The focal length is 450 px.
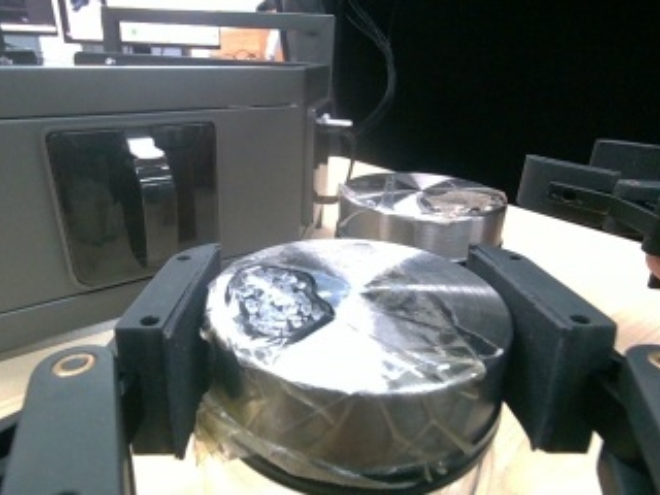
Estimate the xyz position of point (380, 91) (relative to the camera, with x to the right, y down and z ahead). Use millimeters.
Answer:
(178, -560, 1624)

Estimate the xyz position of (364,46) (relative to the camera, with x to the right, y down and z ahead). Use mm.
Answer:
(117, -709, 1586)

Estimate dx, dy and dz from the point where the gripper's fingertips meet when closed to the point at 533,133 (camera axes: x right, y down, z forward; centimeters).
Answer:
(55.7, -32.4, 116.5)

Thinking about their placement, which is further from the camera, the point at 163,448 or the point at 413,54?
the point at 413,54

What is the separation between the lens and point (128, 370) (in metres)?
0.068

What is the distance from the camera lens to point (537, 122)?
4.151 ft

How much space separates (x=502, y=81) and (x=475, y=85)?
0.086m

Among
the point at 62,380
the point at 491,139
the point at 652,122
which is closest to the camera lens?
the point at 62,380

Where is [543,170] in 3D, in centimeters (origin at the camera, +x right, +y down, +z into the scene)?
(11.8, -4.3, 25.6)

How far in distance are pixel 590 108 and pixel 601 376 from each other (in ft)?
4.238

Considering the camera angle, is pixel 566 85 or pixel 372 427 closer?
pixel 372 427

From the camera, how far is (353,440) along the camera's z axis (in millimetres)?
64

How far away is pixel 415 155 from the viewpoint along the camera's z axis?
5.264 feet

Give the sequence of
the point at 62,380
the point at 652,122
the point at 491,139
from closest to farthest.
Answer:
the point at 62,380, the point at 652,122, the point at 491,139

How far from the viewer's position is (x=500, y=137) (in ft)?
4.453

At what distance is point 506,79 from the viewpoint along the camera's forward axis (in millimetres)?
1301

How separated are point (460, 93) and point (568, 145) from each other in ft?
1.208

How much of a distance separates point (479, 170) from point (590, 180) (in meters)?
1.252

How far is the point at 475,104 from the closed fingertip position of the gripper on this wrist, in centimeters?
142.2

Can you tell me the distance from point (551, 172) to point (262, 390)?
0.237m

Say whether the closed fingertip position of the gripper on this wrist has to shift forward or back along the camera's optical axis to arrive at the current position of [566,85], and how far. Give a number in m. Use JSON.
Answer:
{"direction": "forward", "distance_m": 1.072}

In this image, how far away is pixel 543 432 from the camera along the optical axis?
0.076 metres

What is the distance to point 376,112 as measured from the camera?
1611 mm

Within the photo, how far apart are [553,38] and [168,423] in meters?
1.382

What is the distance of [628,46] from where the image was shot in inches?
41.91

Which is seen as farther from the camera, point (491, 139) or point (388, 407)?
point (491, 139)

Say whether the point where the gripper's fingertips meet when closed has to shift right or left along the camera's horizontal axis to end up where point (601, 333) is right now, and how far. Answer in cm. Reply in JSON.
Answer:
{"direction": "right", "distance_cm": 3.9}
